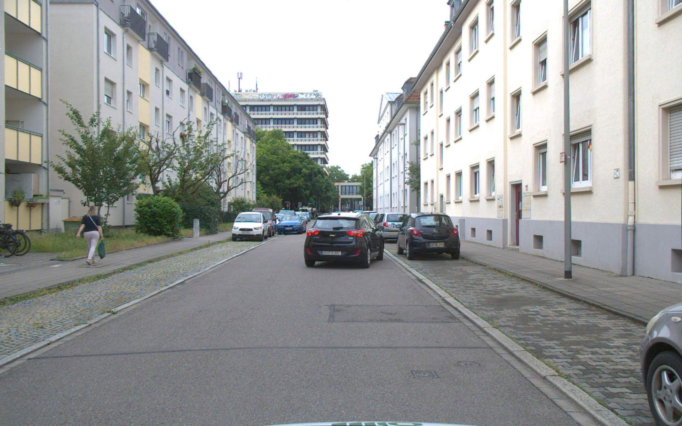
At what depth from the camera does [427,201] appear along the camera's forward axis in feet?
135

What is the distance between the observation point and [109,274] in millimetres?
14561

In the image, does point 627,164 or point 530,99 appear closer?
point 627,164

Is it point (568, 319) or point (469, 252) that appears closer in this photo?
point (568, 319)

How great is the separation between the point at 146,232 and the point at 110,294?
17173 millimetres

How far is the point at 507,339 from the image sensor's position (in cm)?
683

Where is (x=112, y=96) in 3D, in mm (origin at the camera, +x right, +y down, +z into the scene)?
(-13831, -6356, 33886)

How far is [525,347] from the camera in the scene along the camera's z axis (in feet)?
21.1

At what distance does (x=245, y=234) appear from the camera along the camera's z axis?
30.6 metres

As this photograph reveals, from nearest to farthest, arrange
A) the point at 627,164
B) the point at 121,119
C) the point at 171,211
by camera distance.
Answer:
the point at 627,164 < the point at 171,211 < the point at 121,119

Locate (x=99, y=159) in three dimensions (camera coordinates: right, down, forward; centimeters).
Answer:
(-1010, -194, 2348)

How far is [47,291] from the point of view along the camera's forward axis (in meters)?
11.3

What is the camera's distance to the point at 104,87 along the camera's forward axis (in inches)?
1272

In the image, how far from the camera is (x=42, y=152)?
83.4ft

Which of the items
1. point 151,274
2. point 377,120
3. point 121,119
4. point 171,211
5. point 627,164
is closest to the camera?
point 627,164

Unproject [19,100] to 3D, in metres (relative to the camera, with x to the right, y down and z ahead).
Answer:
(-14.50, -4.60, 25.41)

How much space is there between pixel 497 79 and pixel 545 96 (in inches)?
203

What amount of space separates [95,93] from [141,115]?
24.4 ft

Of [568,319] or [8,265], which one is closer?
[568,319]

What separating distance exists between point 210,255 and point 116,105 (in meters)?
17.5

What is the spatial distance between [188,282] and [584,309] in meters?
8.63

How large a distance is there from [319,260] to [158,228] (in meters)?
14.3

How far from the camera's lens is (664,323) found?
4184mm
